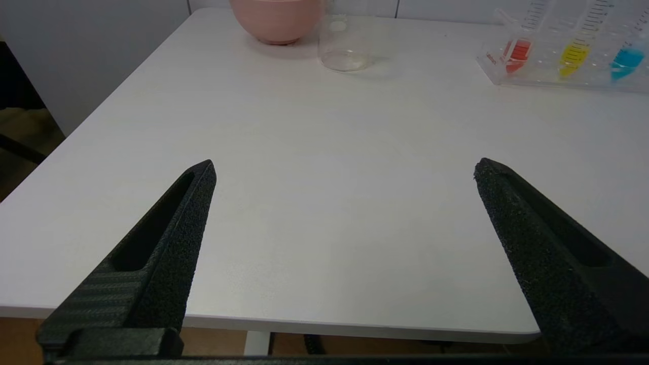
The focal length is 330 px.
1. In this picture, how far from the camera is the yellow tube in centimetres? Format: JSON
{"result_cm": 43.2}
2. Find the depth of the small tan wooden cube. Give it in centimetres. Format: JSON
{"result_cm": null}
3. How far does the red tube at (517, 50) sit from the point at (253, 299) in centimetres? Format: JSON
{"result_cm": 47.6}
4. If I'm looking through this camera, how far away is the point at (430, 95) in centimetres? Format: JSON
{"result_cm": 41.5}
